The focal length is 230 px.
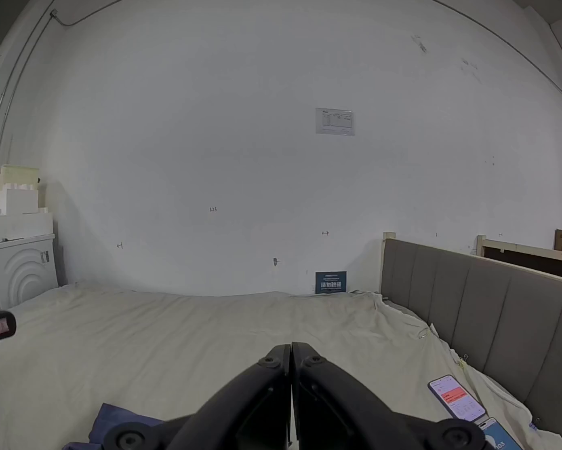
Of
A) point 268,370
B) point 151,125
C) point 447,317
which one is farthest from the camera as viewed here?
point 151,125

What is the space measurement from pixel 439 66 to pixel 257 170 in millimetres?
1582

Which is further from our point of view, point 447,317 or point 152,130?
point 152,130

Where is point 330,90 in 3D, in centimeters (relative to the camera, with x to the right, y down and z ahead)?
(27.8, -79.7, 119.2)

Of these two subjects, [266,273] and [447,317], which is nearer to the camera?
[447,317]

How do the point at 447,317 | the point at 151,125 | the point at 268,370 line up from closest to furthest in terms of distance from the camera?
1. the point at 268,370
2. the point at 447,317
3. the point at 151,125

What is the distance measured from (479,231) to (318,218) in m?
1.203

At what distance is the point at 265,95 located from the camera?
119.1 cm

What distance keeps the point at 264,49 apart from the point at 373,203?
3.812 ft

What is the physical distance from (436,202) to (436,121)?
554mm

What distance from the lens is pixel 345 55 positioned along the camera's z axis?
46.59 inches

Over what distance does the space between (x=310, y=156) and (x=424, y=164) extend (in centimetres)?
71.7

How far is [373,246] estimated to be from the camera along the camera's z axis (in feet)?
3.992

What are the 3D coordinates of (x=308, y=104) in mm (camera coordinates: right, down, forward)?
(149, -688, 1195)

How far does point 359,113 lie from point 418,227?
75.9cm

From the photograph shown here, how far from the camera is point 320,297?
43.38 inches

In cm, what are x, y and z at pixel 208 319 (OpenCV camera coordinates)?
(-29.6, 37.1, 83.7)

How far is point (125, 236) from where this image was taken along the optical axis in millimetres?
1208

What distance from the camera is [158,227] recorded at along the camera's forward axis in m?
1.208

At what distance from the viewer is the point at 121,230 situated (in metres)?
1.207

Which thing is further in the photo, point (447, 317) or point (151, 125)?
point (151, 125)

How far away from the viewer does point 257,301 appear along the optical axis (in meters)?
1.072

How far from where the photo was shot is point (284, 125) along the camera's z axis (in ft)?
3.929
